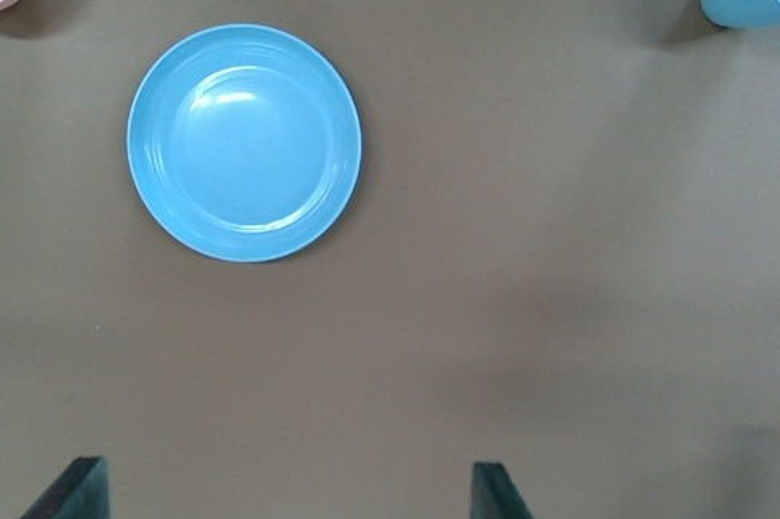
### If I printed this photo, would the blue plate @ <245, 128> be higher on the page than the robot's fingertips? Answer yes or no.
Yes.

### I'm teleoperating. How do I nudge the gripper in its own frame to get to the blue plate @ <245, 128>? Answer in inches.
Go 2.6 in to the left, 4.8 in up and 15.5 in forward.

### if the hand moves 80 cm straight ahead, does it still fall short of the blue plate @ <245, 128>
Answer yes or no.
no

